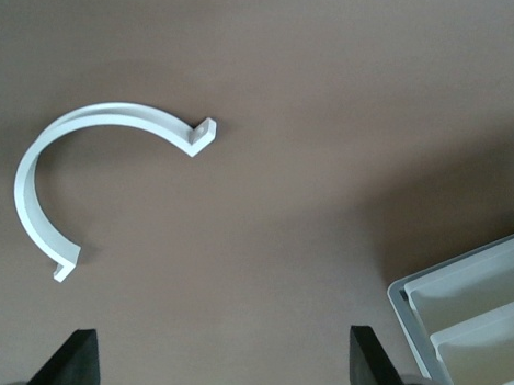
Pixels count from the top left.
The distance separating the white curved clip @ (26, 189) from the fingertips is 243 millimeters.
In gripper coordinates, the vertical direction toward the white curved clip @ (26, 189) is up.
